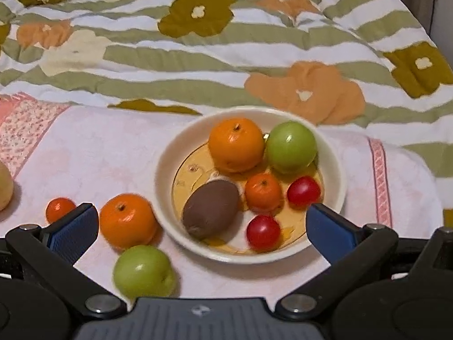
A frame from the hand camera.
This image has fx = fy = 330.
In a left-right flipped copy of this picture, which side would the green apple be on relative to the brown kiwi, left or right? Left
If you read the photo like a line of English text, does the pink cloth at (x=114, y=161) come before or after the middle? Before
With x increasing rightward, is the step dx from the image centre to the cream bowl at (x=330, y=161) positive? Yes
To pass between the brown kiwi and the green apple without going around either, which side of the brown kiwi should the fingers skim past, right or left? Right
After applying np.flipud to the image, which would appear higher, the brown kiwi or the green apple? The brown kiwi
